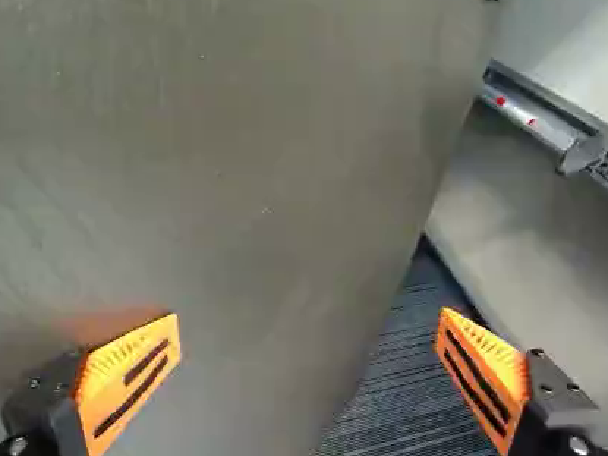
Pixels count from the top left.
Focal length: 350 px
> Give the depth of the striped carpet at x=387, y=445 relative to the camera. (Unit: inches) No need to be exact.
36 inches.
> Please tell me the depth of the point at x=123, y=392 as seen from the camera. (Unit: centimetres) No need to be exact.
14 centimetres.
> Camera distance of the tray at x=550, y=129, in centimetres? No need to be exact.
77 centimetres.
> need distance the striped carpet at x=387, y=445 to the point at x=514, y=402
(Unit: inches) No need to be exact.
38 inches.
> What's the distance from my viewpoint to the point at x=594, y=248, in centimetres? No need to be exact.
88 centimetres.
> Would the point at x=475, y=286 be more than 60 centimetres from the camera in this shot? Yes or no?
Yes.
